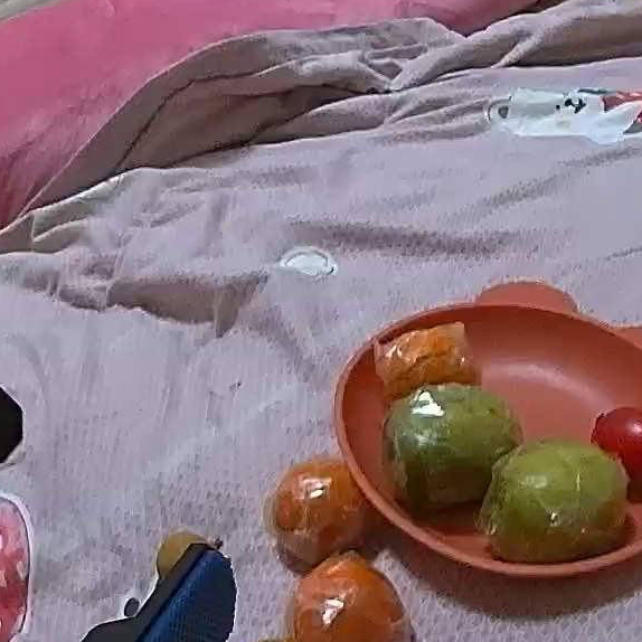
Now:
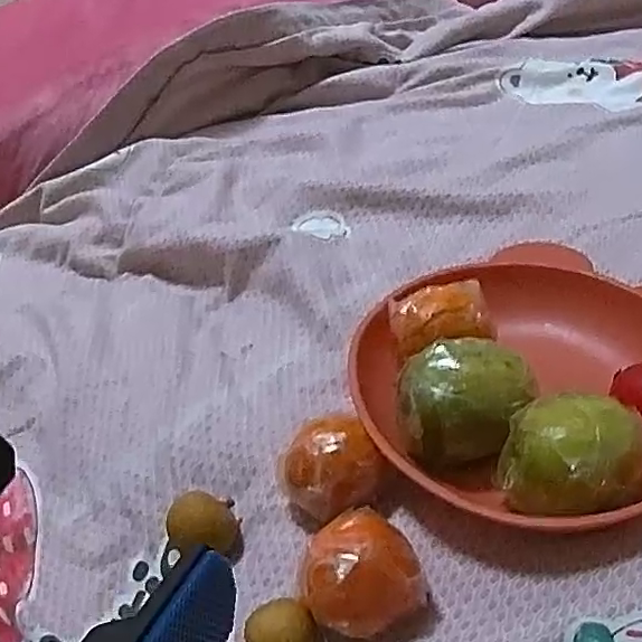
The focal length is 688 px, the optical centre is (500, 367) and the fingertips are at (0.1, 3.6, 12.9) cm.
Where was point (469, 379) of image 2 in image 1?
[453, 426]
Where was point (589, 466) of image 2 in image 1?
[570, 515]
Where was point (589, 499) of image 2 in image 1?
[570, 547]
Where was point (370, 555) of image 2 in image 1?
[355, 601]
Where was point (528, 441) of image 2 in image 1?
[510, 489]
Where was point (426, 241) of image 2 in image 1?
[412, 278]
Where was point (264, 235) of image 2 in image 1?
[252, 271]
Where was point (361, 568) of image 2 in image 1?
[346, 613]
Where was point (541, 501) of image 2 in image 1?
[523, 548]
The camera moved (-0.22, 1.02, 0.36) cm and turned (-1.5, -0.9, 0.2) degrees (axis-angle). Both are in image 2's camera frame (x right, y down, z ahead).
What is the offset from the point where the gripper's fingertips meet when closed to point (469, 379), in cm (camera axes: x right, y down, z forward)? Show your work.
Same point in image 1: (453, 426)
Lens distortion: small
With the camera's turn undone = (453, 426) rotated by (1.5, 0.9, -0.2) degrees = (464, 408)
Parallax in y = 408 - 379 = 29 px
Pixels from centre = 408 - 367 = 41 px
Depth = (focal length * move down - pixels from centre * move ahead) / parallax = (688 * 1.02 - 41 * 0.36) / 29 = (701.76 - 14.76) / 29 = 687 / 29 = 23.7 cm
Right of the camera = (x - centre x) * depth / focal length = (469 - 500) * 23.7 / 688 = -1.1 cm
Down from the camera = (y - centre y) * depth / focal length = (379 - 367) * 23.7 / 688 = 0.4 cm
Offset = (right, down, depth) - fingertips = (-1.1, 0.4, 23.7) - (0.1, 3.6, 12.9) = (-1.2, -3.2, 10.8) cm
Between the fingers? no
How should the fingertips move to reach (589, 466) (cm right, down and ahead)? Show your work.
Same point in image 1: (570, 515)
Lens distortion: small
With the camera's turn undone = (570, 515) rotated by (1.5, 0.9, -0.2) degrees = (581, 496)
Parallax in y = 496 - 466 = 30 px
Pixels from centre = 496 - 367 = 129 px
Depth = (focal length * move down - pixels from centre * move ahead) / parallax = (688 * 1.02 - 129 * 0.36) / 30 = (701.76 - 46.44) / 30 = 655.32 / 30 = 21.8 cm
Right of the camera = (x - centre x) * depth / focal length = (589 - 500) * 21.8 / 688 = 2.8 cm
Down from the camera = (y - centre y) * depth / focal length = (466 - 367) * 21.8 / 688 = 3.1 cm
Offset = (right, down, depth) - fingertips = (2.8, 3.1, 21.8) - (0.1, 3.6, 12.9) = (2.7, -0.5, 8.9) cm
Between the fingers? no
